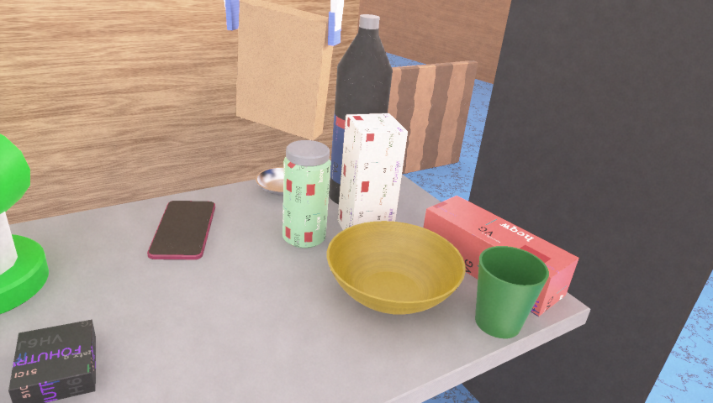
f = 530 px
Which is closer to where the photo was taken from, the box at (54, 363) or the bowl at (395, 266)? It's the box.
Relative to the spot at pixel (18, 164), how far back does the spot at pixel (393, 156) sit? Estimated 130 millimetres.
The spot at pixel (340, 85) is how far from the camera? 835 millimetres or so.
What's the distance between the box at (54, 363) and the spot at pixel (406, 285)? Best guess: 427 millimetres.
